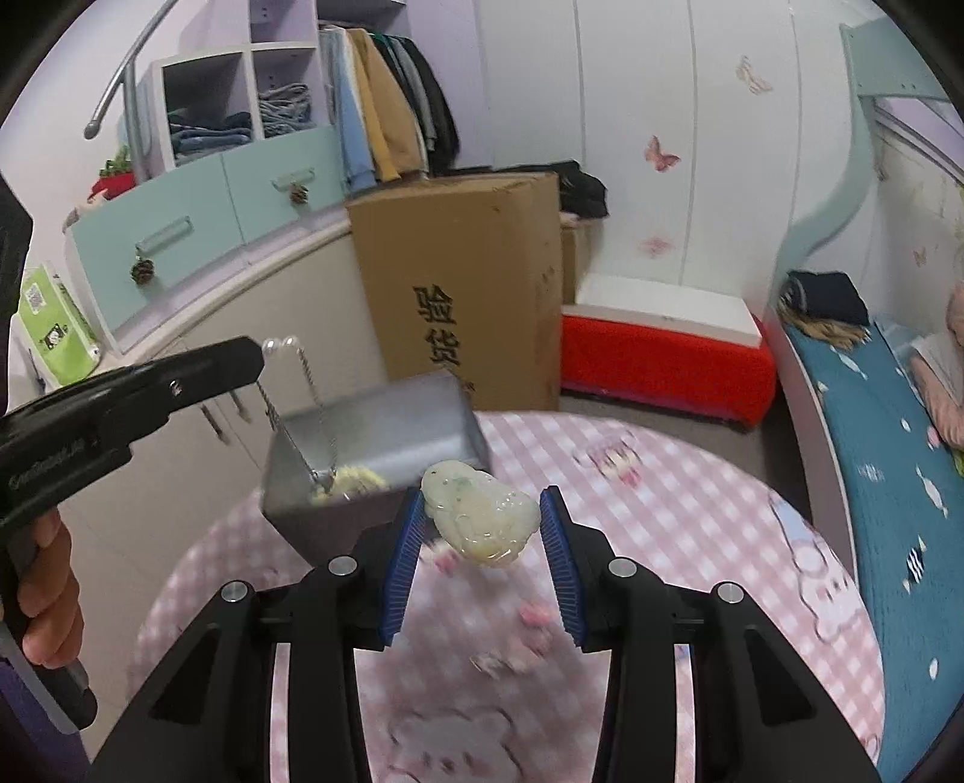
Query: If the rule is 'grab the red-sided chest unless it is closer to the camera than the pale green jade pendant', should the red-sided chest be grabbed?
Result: Yes
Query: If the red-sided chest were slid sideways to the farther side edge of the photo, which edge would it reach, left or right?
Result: Left
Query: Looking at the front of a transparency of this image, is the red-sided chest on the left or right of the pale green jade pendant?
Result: Right
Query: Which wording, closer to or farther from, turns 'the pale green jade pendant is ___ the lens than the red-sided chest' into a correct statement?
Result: Closer to
